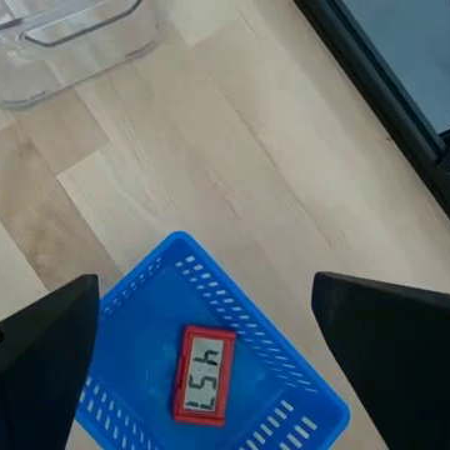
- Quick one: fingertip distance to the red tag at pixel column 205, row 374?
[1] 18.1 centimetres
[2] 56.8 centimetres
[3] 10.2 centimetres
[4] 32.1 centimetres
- [1] 18.1 centimetres
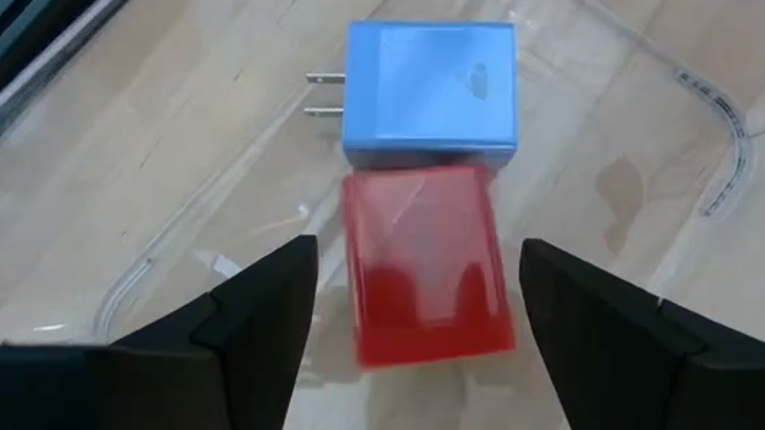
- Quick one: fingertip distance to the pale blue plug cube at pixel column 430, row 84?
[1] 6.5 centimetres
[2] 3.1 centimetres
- [1] 6.5 centimetres
